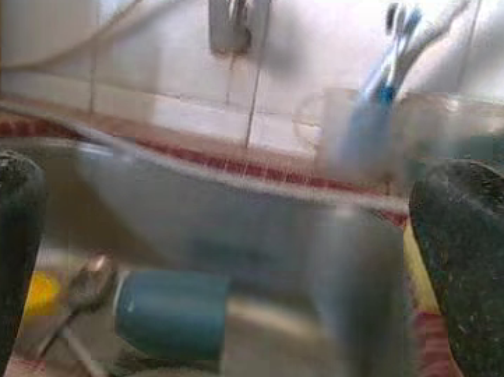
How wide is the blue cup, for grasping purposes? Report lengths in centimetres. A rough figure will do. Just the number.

9

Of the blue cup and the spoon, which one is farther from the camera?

spoon

